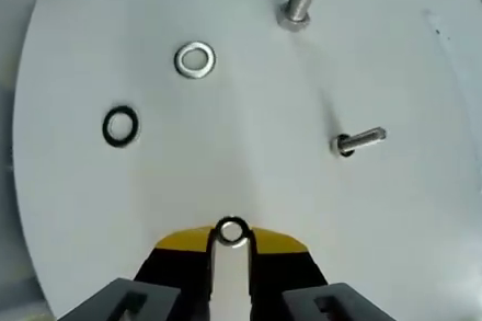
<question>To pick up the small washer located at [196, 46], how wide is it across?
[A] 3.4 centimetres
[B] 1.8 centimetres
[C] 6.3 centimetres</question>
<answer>A</answer>
